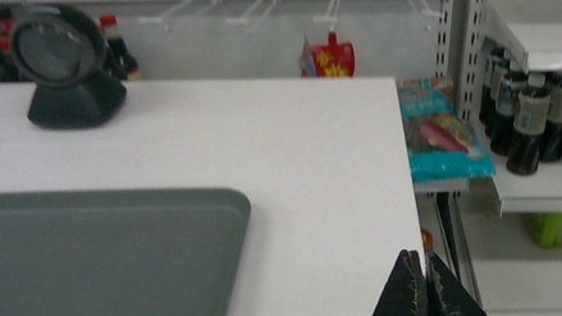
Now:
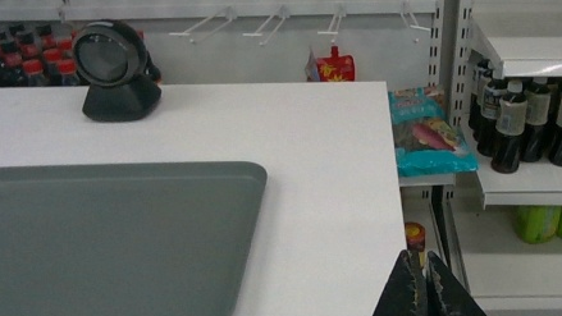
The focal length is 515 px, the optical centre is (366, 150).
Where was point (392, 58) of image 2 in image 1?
[396, 45]
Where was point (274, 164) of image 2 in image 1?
[260, 188]
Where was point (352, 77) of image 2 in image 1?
[352, 68]
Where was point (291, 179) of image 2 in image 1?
[281, 210]
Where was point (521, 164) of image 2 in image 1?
[540, 165]
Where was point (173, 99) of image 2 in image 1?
[140, 100]
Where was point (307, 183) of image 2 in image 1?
[302, 216]
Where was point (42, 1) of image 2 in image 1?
out of view
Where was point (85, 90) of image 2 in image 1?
[32, 89]
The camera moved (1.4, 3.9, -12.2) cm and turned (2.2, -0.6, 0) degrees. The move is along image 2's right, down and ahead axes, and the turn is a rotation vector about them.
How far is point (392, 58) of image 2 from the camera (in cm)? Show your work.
Match in image 1: (396, 45)
Lens distortion: small
With the camera's turn undone = (396, 45) rotated by (-2.2, 0.6, 0) degrees = (401, 65)
Shift in x = 401 − 392 = 9 px, too small to triangulate
Estimated depth ≈ 129.2 cm
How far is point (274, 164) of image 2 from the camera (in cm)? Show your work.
Match in image 1: (260, 188)
Lens distortion: small
With the camera's turn undone = (260, 188) rotated by (-2.2, 0.6, 0) degrees = (265, 208)
Shift in y = 208 − 164 = 44 px
Pixels from centre = 208 − 150 = 58 px
Depth = (focal length × move down − pixels from centre × move ahead) ÷ shift = (515 × 3.9 − 58 × (-12.2)) ÷ 44 = (2008.5 − (-707.6)) ÷ 44 = 2716.1 ÷ 44 = 61.7 cm
